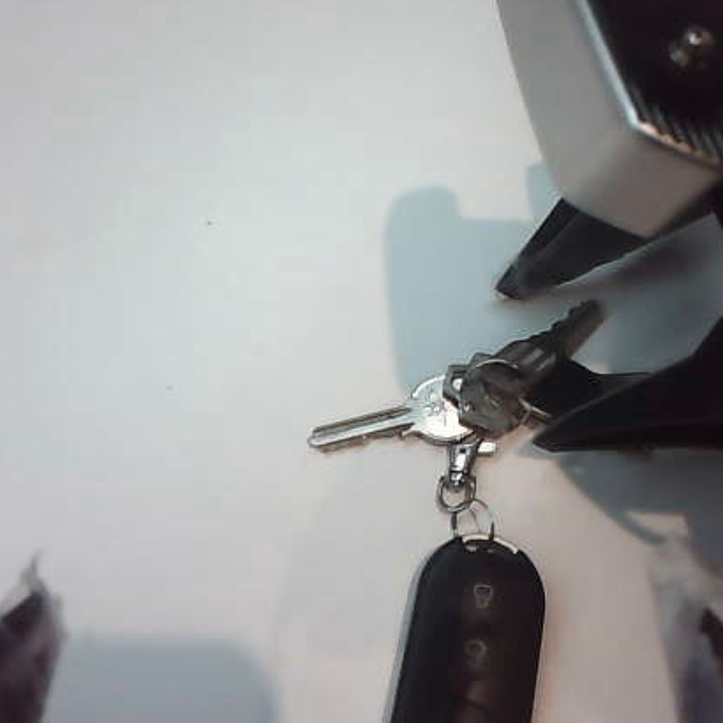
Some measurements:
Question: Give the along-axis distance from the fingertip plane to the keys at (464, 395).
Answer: 0.135 m

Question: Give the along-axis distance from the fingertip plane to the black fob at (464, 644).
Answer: 0.072 m

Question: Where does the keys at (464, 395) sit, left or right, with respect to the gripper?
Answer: Right

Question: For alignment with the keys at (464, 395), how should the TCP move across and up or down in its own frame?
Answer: Right 0.017 m, down 0.064 m

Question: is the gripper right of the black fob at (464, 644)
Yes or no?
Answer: No

